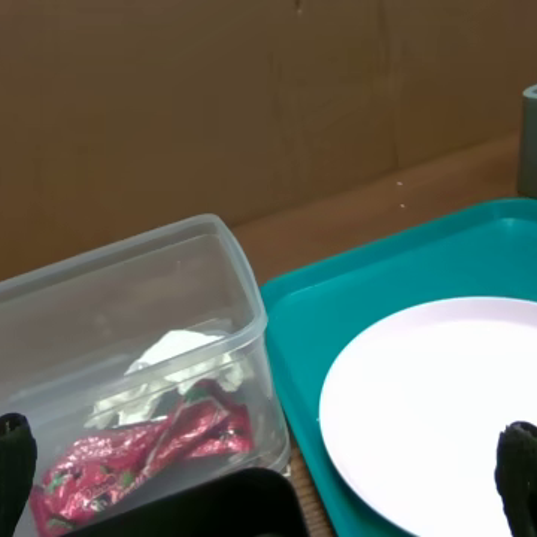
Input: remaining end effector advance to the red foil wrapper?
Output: approx. 0.143 meters
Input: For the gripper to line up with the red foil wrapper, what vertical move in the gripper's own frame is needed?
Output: 0.160 meters down
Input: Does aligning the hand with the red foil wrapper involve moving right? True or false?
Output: false
